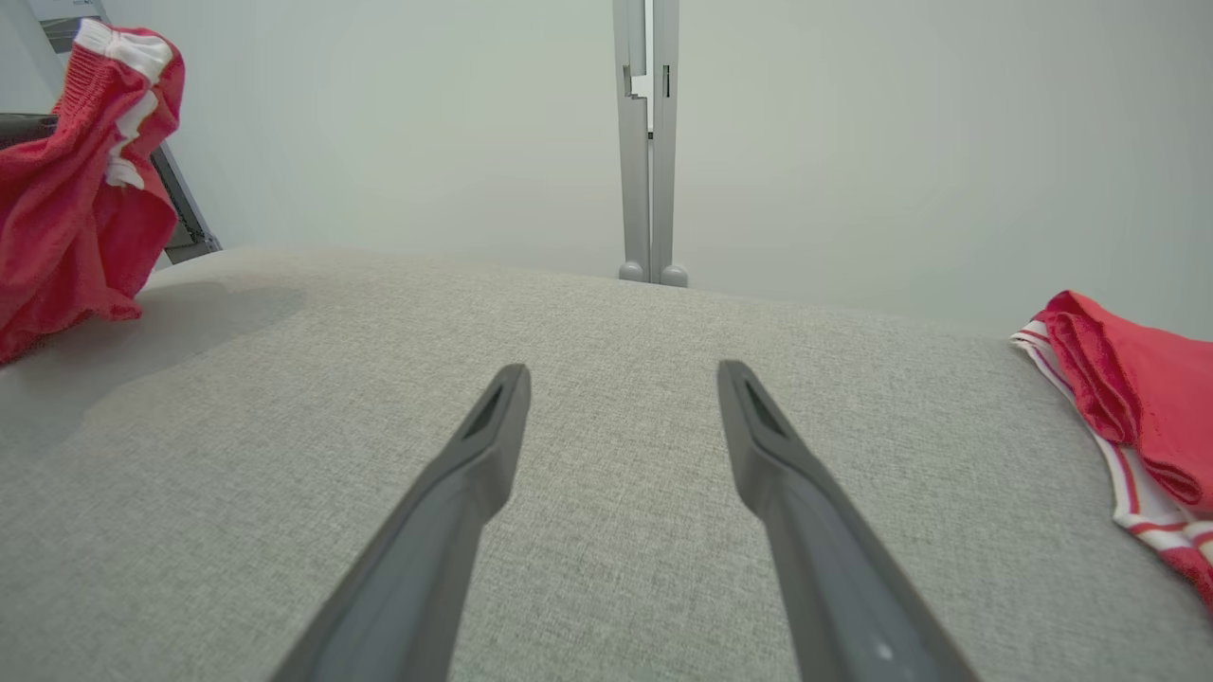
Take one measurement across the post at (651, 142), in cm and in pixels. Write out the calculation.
Real size ≈ 7.6 cm
Opposite edges: (619, 144), (675, 142)
Size in pixels = √((675 − 619)² + (144 − 142)²) = 56 px
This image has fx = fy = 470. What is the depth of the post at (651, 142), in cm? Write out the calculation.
Depth = focal length × real size / size in pixels = 470 × 7.6 / 56 = 63.8 cm
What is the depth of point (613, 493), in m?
0.197
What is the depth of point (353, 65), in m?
0.720
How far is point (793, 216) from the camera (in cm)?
61.0
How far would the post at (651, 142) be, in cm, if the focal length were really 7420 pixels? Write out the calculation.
Depth = focal length × real size / size in pixels = 7420 × 7.6 / 56 = 1007.0 cm
